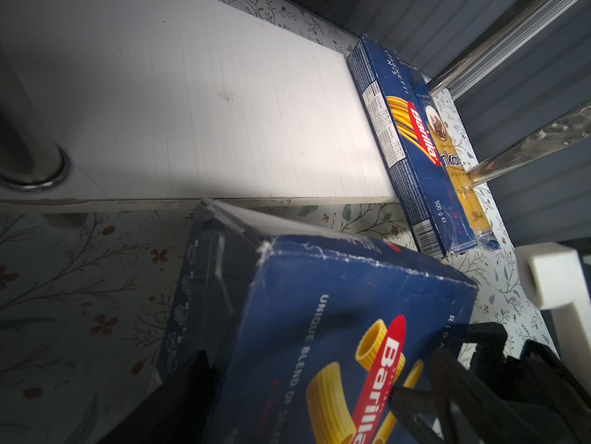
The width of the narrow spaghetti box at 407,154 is 0.062 meters.
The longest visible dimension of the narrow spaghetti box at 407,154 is 0.265 meters.
